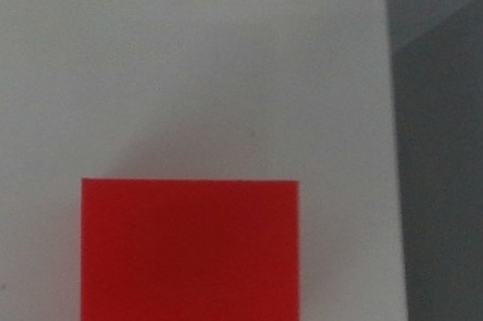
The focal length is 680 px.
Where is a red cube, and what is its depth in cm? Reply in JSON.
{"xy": [192, 290], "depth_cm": 15.4}
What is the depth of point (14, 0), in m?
0.200
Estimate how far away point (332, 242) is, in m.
0.207
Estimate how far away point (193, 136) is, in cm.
20.3
